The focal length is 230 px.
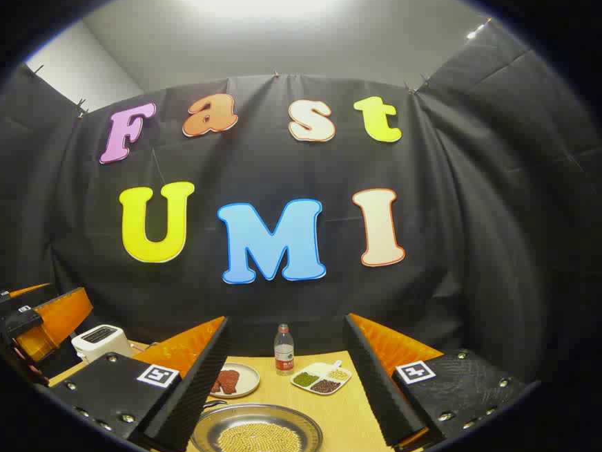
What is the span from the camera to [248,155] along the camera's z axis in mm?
760

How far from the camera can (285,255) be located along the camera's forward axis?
73.7 cm

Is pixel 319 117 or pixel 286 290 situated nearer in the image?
pixel 286 290

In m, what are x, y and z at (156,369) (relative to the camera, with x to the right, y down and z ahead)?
(-0.059, 0.069, 0.058)

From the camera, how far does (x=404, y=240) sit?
29.78 inches

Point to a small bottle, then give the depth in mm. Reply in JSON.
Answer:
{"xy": [284, 350], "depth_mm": 575}

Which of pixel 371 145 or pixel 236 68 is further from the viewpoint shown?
pixel 236 68

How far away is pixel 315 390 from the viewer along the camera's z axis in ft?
1.534

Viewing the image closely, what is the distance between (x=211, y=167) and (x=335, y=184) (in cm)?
45.8

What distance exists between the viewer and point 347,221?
2.499ft

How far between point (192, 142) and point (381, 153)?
74.5 centimetres

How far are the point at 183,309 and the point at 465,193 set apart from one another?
3.971 feet

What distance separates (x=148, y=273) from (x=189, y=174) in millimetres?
442

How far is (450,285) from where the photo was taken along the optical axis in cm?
68.8

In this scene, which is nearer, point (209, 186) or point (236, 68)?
point (209, 186)

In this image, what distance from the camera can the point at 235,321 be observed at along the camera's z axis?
69.6cm

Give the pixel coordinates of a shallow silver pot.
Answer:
(258, 435)

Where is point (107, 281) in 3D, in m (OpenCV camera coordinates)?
(-0.758, 0.252, 0.595)

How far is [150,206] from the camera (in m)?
0.672

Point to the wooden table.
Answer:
(351, 415)

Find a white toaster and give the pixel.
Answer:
[101,341]
